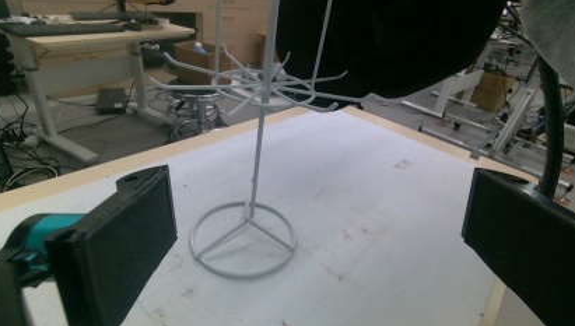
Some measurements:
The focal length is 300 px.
From the viewpoint of this photo, the spot at pixel (365, 260) is thirty-nine centimetres away.
The depth of the spot at pixel (35, 130) is one hundred sixty-nine centimetres.
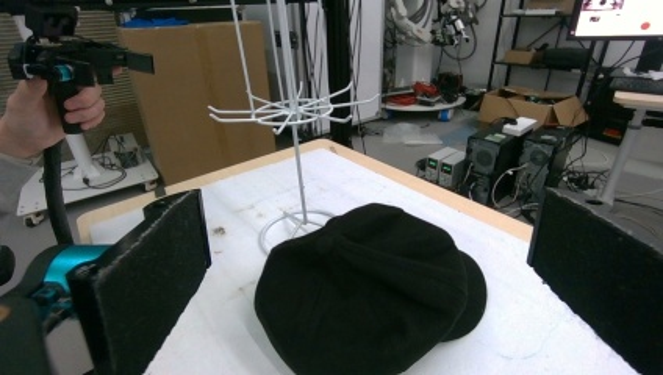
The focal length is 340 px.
From the viewpoint of this photo, the spot at pixel (213, 249) is fifty-one centimetres away.
The depth of the spot at pixel (574, 163) is two hundred seven centimetres.
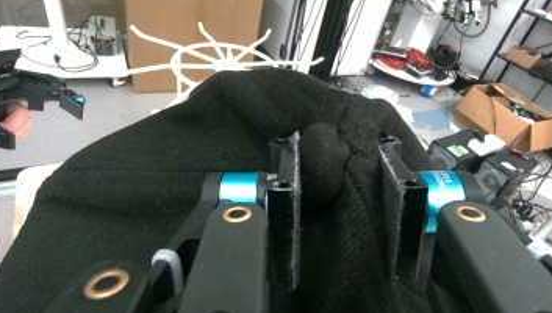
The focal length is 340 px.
From the viewpoint of this photo, the spot at pixel (516, 60) is two hundred sixty-one centimetres away.
The depth of the spot at pixel (485, 43) is two hundred ninety-three centimetres.
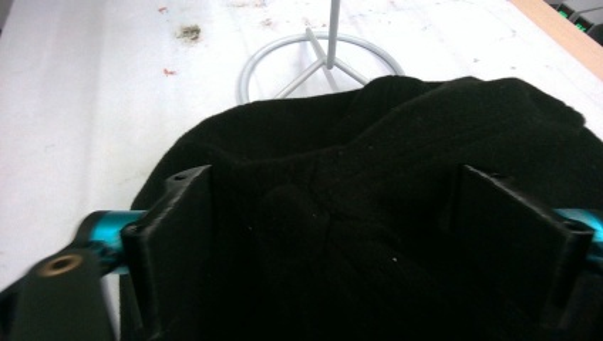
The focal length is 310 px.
From the viewpoint of this photo, the spot at pixel (243, 179) is eleven centimetres away.
The depth of the spot at pixel (349, 19) is thirty-one centimetres.
